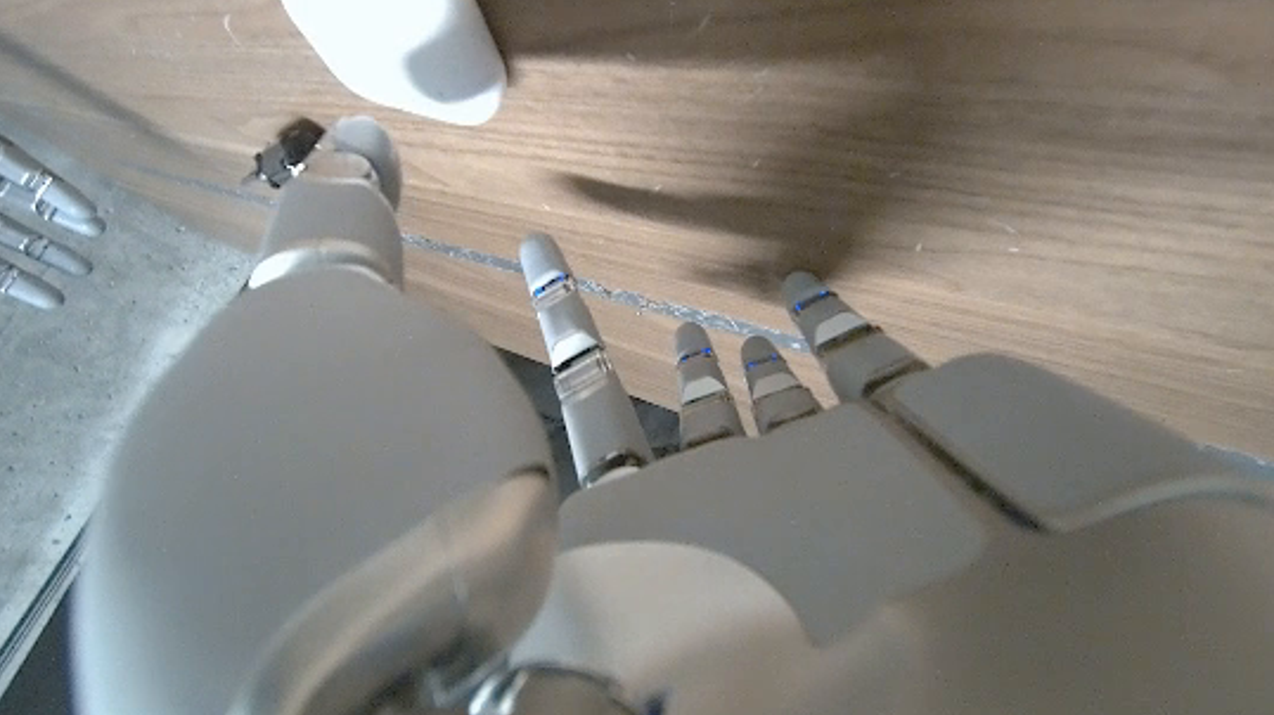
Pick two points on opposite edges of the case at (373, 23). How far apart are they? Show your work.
True span: about 6.9 cm
Endpoints: (280, 0), (501, 55)
Apparent span = sqrt((501 - 280)^2 + (55 - 0)^2) = 228 px
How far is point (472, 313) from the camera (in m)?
0.519
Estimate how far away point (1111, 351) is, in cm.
15.7
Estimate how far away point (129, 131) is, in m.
0.438
